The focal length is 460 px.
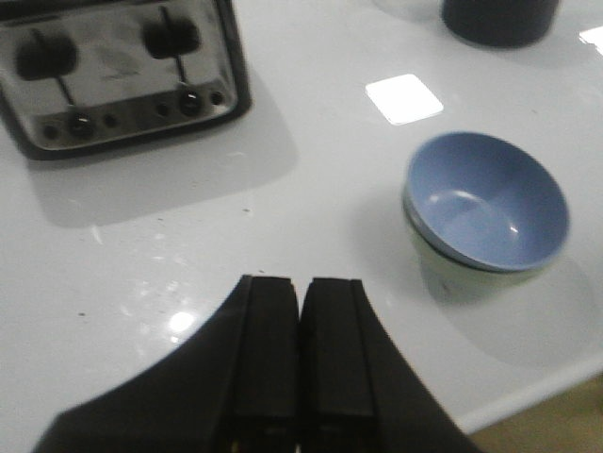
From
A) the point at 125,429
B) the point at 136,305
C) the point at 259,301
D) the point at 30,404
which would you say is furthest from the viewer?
the point at 136,305

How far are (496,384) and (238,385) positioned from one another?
32.3 centimetres

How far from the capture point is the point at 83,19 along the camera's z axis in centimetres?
41.2

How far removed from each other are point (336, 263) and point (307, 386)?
33.6 centimetres

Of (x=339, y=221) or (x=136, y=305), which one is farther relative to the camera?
(x=339, y=221)

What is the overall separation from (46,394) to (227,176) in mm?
251

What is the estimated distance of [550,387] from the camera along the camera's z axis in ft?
1.127

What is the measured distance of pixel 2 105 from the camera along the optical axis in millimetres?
440

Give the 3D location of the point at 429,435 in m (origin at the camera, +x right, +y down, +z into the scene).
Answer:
(0.018, 0.033, 0.067)

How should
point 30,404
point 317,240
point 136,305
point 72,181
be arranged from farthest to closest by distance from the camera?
point 72,181
point 317,240
point 136,305
point 30,404

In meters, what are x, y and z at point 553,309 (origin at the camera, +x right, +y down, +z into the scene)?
(0.206, 0.085, 0.382)

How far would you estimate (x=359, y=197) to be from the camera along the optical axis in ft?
1.537

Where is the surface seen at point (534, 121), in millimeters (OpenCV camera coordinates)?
(270, -98, 541)

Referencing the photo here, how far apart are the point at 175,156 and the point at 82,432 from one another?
47.6 centimetres

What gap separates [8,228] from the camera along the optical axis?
17.83 inches

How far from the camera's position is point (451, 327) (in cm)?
37.3

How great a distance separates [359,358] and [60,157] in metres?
0.499

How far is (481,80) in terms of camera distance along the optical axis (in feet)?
1.952

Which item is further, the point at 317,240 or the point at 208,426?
the point at 317,240

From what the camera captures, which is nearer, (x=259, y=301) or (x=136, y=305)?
(x=259, y=301)

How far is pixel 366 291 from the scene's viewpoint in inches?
15.60

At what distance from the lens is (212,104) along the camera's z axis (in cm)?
50.9

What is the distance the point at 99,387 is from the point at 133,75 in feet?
0.953
